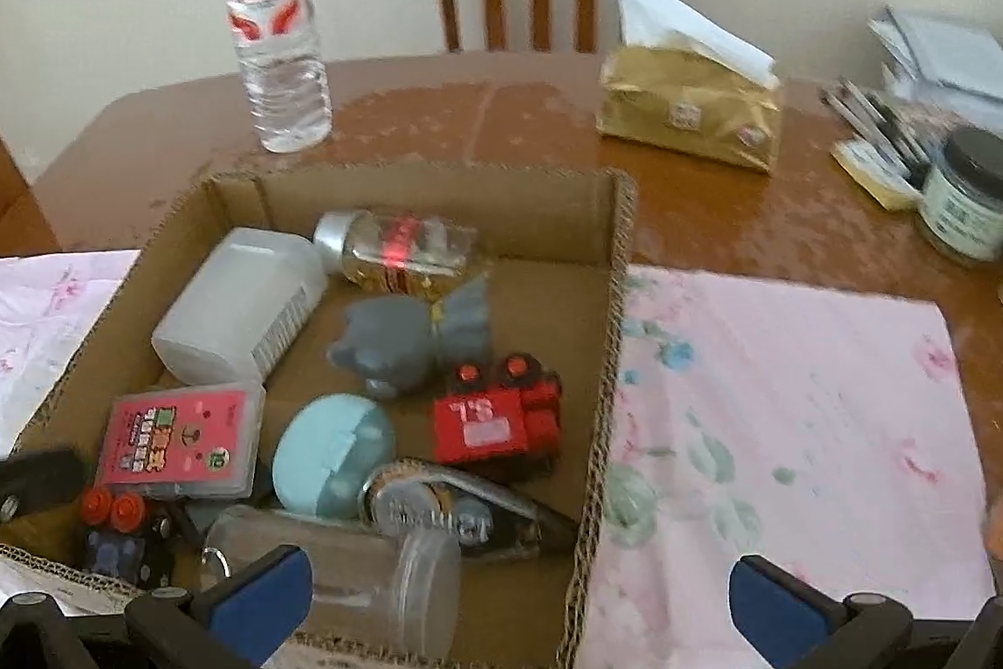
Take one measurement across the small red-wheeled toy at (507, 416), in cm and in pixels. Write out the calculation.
Actual size ≈ 5.1 cm
Endpoints: (433, 416), (559, 416)
Size in the image = 559 − 433 = 126 px
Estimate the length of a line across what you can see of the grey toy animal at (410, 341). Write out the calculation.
Actual size ≈ 7.2 cm
Endpoints: (328, 358), (488, 326)
Size in the image = √((488 − 328)² + (358 − 326)²) = 163 px
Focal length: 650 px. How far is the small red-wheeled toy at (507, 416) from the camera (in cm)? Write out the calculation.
Distance from the camera = focal length × actual size / size in the image = 650 × 5.1 / 126 = 26.3 cm
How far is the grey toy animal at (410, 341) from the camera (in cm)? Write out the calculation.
Distance from the camera = focal length × actual size / size in the image = 650 × 7.2 / 163 = 28.7 cm
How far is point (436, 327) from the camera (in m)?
0.282
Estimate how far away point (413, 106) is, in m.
0.502
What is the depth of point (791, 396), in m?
0.312
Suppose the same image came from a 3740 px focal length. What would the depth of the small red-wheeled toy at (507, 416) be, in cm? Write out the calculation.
Distance from the camera = focal length × actual size / size in the image = 3740 × 5.1 / 126 = 151.4 cm
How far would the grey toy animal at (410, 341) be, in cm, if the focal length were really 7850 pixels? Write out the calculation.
Distance from the camera = focal length × actual size / size in the image = 7850 × 7.2 / 163 = 346.7 cm
